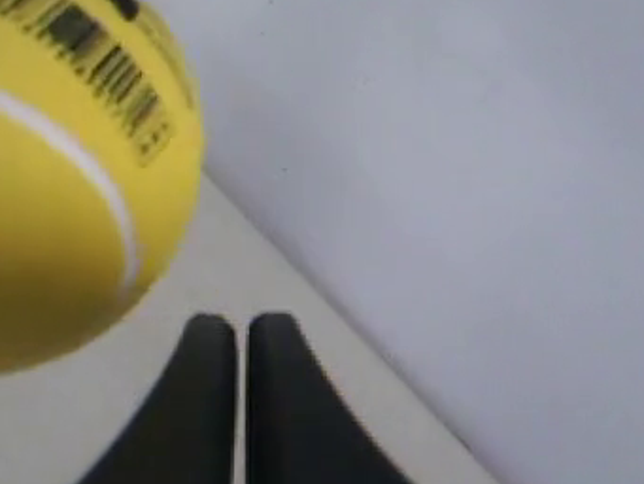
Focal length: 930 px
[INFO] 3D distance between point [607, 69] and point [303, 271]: 17.2 cm
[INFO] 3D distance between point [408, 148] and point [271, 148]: 7.7 cm
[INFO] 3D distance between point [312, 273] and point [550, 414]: 12.0 cm
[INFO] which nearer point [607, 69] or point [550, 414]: point [607, 69]
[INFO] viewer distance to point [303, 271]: 43.0 cm
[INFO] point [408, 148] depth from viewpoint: 37.3 cm
